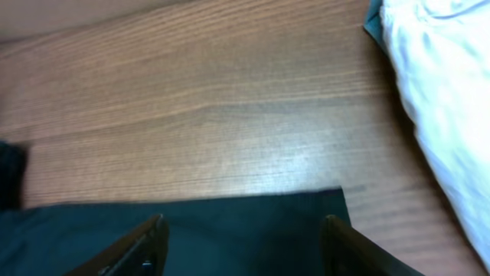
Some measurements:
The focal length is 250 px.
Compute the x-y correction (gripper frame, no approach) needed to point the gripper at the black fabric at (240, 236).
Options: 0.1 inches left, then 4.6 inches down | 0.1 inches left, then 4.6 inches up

0.1 inches left, then 4.6 inches down

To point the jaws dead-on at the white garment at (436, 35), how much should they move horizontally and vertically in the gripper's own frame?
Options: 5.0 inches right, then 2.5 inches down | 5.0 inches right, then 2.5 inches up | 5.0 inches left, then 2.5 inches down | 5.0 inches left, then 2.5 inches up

5.0 inches right, then 2.5 inches up

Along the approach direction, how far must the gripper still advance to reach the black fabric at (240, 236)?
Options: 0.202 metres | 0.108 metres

0.108 metres

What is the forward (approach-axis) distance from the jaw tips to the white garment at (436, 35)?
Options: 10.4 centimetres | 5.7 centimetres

10.4 centimetres

